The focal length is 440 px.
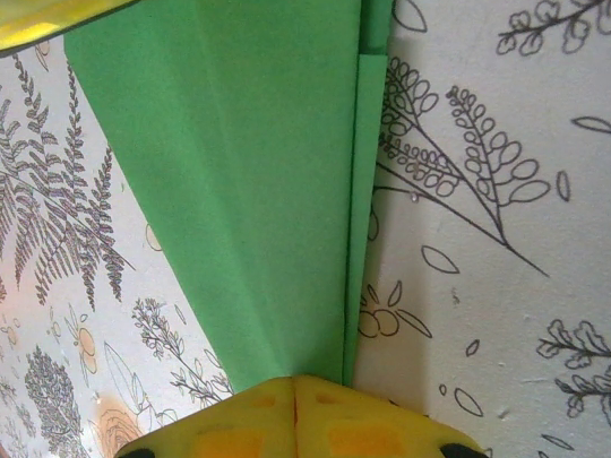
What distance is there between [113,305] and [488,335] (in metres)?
0.113

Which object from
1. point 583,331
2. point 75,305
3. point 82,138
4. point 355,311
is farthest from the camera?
point 75,305

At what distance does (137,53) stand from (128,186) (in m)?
0.036

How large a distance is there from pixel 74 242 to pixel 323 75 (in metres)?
0.113

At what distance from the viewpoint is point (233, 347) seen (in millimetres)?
103

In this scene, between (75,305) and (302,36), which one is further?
(75,305)

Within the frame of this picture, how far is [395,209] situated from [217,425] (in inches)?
1.77

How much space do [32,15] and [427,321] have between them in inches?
2.93

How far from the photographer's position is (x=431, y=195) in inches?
2.70

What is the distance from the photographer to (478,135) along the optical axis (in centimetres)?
6.3

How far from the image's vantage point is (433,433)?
0.066 m

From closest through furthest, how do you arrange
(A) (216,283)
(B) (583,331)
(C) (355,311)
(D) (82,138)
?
(B) (583,331) < (C) (355,311) < (A) (216,283) < (D) (82,138)

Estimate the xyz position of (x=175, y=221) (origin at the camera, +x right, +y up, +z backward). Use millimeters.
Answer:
(-31, 2, -105)

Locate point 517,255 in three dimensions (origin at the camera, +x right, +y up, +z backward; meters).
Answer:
(0.030, -0.004, -0.063)

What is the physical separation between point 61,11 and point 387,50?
5.0 centimetres

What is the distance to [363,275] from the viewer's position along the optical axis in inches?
3.10

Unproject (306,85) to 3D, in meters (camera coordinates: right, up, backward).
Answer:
(0.000, 0.024, -0.074)

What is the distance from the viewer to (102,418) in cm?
16.0

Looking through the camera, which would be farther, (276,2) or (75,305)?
(75,305)

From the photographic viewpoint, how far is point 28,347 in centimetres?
19.5

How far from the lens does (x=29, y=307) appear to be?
0.183 m

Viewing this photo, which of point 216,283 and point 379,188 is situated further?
point 216,283

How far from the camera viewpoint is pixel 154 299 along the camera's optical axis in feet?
0.401
